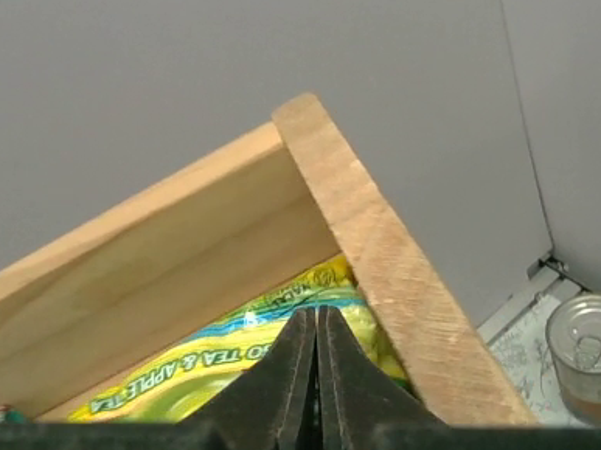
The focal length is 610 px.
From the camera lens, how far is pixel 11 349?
19.5cm

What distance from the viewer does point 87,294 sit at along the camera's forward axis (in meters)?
0.190

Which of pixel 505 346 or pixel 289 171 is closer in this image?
pixel 289 171

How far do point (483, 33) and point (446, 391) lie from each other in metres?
0.444

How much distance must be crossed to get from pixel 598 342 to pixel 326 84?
0.296 metres

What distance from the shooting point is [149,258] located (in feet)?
0.618

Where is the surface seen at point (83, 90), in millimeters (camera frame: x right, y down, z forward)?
(-126, -78, 361)

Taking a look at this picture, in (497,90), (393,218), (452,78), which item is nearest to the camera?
(393,218)

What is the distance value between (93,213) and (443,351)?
1.066 ft

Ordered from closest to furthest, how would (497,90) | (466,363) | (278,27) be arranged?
(466,363), (278,27), (497,90)

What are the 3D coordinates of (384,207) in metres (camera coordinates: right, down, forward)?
(0.020, -0.004, 0.142)

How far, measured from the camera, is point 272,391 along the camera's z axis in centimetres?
9.2

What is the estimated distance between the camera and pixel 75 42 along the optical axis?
347 mm

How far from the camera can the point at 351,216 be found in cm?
14.5

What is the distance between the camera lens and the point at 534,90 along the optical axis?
1.715 feet

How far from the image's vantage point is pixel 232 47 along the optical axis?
393 millimetres

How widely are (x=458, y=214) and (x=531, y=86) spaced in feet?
0.436

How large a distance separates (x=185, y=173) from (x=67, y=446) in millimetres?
157

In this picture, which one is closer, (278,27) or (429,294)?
(429,294)

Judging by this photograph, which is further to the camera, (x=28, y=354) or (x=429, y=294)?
(x=28, y=354)

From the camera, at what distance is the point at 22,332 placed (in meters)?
0.193

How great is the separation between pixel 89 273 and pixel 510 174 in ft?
1.599

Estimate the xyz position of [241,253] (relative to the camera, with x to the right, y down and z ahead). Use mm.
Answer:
(-19, 9, 196)
